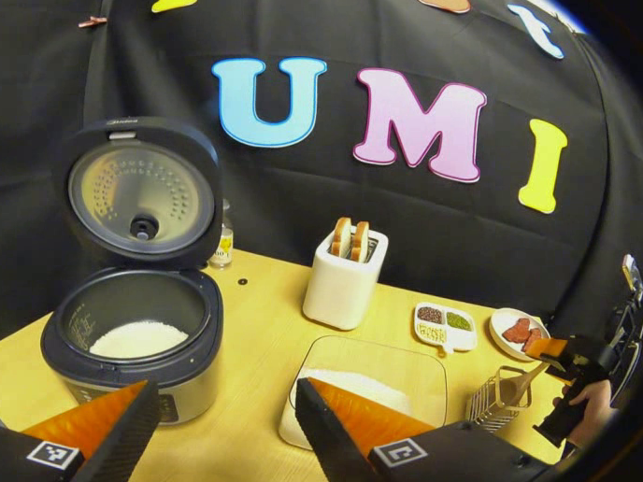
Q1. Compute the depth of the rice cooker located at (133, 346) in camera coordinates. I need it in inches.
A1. 13.7 inches

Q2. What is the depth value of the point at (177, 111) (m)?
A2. 0.759 meters

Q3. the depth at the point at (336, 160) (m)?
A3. 0.761 meters

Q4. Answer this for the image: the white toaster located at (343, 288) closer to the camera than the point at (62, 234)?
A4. yep

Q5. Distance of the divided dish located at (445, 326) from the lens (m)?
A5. 0.620 meters

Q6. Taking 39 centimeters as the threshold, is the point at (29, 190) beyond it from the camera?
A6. yep

